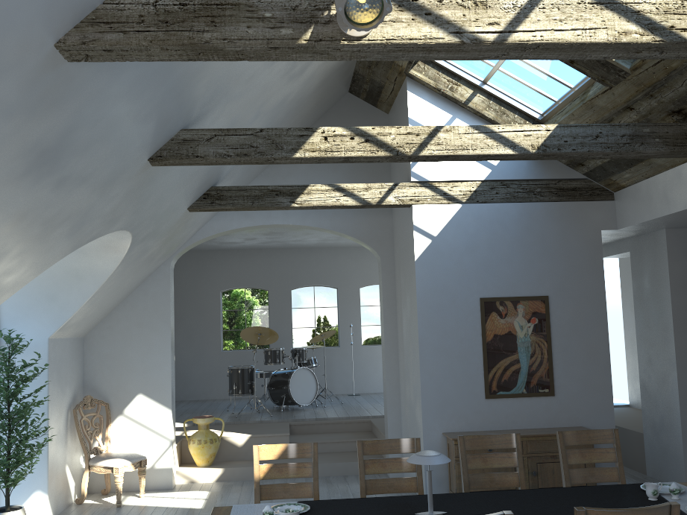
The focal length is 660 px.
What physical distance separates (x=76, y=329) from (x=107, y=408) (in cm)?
107

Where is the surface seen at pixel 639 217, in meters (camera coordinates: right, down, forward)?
(2.98, -0.40, 6.73)

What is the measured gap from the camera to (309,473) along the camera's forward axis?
4677 mm

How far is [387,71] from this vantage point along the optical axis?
286 inches

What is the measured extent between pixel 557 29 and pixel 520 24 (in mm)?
177

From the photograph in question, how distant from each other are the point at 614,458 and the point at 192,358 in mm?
9438

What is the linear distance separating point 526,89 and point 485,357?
277 centimetres

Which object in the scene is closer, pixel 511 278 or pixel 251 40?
pixel 251 40

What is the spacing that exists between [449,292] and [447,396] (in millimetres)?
1071

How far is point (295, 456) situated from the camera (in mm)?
4725

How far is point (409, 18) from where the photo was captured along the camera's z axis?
9.98 ft

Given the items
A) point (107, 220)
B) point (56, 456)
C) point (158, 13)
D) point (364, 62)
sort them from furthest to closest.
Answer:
1. point (364, 62)
2. point (56, 456)
3. point (107, 220)
4. point (158, 13)

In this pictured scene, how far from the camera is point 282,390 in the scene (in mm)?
10682

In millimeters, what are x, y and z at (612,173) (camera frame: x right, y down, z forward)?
(2750, -860, 6827)

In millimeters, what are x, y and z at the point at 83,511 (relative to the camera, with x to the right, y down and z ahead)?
(-2716, 2654, 6810)

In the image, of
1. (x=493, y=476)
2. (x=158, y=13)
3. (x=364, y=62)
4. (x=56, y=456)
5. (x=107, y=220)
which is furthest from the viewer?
(x=364, y=62)

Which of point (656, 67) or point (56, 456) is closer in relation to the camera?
point (656, 67)

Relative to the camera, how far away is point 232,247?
12.9 m

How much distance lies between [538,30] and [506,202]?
413 cm

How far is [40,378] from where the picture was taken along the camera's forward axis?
21.6 feet

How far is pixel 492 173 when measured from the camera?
23.4ft

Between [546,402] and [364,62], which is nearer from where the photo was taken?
[546,402]

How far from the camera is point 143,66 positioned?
368 centimetres
